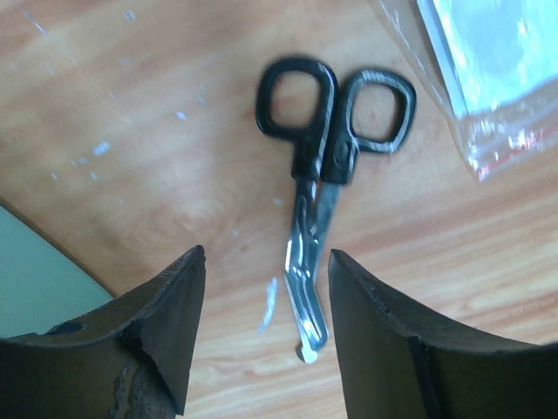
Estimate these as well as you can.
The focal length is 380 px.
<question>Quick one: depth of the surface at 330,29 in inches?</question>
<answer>about 5.6 inches</answer>
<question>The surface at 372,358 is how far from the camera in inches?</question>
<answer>about 3.4 inches</answer>
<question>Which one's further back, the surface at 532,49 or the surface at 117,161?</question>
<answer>the surface at 117,161</answer>
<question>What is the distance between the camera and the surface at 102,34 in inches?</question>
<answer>about 5.6 inches</answer>
